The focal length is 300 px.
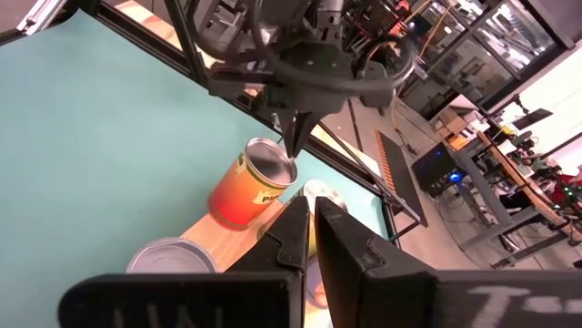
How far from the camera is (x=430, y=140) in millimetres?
4886

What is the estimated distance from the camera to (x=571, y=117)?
3.548 meters

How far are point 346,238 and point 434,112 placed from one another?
5301mm

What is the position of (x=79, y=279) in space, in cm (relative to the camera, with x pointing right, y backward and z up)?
(-19.5, -27.1, -10.8)

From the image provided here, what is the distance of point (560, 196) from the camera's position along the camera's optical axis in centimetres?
299.2

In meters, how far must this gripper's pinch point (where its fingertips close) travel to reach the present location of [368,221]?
0.562

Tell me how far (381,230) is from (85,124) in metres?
0.574

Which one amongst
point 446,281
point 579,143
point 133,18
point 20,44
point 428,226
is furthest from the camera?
point 579,143

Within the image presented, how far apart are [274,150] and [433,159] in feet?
12.464

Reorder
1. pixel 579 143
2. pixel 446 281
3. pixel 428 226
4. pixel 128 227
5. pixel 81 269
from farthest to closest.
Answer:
pixel 579 143, pixel 428 226, pixel 128 227, pixel 81 269, pixel 446 281

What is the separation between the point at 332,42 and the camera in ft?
0.840

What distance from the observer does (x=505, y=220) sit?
291.1cm

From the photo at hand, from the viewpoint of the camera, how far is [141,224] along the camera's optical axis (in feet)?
1.111

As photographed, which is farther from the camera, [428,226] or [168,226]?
[428,226]

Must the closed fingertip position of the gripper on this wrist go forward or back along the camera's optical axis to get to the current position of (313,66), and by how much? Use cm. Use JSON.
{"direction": "forward", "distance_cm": 12.9}

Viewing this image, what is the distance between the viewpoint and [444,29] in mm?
4041

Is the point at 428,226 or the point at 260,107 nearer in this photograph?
the point at 260,107

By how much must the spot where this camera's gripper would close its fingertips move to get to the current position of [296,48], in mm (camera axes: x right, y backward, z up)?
(-5, -141, 115)

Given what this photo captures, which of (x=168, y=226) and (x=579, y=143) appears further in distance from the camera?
(x=579, y=143)

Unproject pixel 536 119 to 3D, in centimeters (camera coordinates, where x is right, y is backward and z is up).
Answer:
(301.9, -356.4, 52.1)

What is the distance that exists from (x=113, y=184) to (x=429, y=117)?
17.001ft

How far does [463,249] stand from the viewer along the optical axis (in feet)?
10.381

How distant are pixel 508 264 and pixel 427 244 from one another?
133.1 centimetres

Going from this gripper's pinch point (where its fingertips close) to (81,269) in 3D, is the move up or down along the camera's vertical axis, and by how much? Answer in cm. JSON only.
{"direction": "down", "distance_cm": 8.3}

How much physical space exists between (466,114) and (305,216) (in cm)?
520.4

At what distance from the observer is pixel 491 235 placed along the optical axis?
3032 mm

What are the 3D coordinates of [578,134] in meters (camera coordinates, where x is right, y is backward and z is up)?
(3.375, -3.414, 0.328)
